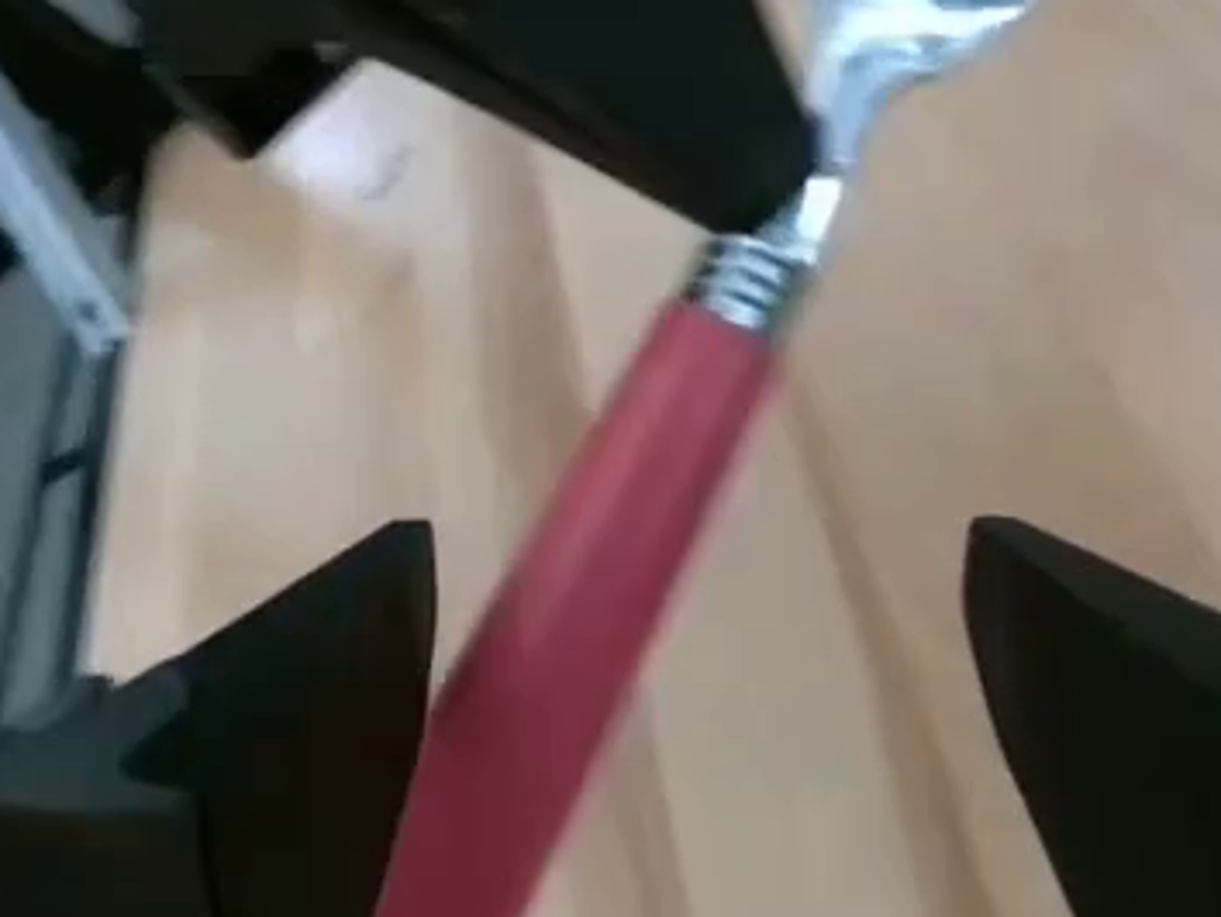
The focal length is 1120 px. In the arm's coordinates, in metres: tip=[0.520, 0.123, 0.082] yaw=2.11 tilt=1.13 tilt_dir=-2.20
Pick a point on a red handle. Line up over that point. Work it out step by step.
Red handle: at (619, 556)
Where the gripper would land: (695, 560)
Gap right in the picture ≈ -0.004 m
Gap up in the picture ≈ -0.001 m
Picture right, in the arm's axes = (cos(yaw), sin(yaw)) = (cos(2.11), sin(2.11)) = (-0.513, 0.858)
Picture up, in the arm's axes = (-sin(yaw), cos(yaw)) = (-0.858, -0.513)
Move = gap right × picture right + gap up × picture up = -0.004 × (-0.513, 0.858) + (-0.001) × (-0.858, -0.513) = (0.003, -0.003) m
Target = tip + move = (0.520, 0.123) + (0.003, -0.003) = (0.523, 0.120) m
Length of the move = √(0.003² + (-0.003)²) = 0.004 m
Lined up already (within 0.02 m)? 0.004 < 0.02, so yes
